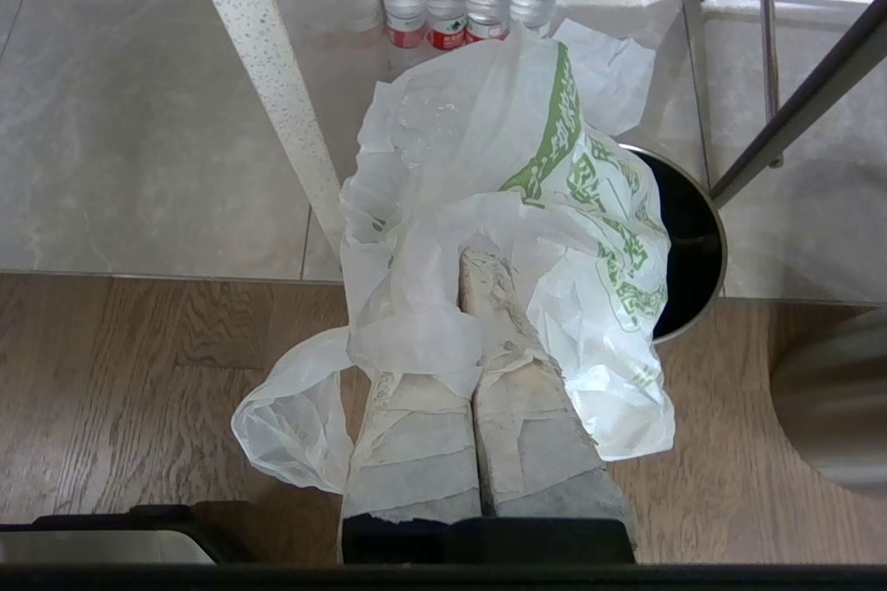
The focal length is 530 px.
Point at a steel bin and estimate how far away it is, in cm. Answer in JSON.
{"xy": [695, 247], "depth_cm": 51.6}
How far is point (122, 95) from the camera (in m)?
0.92
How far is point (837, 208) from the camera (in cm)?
80.2
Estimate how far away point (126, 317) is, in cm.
78.8
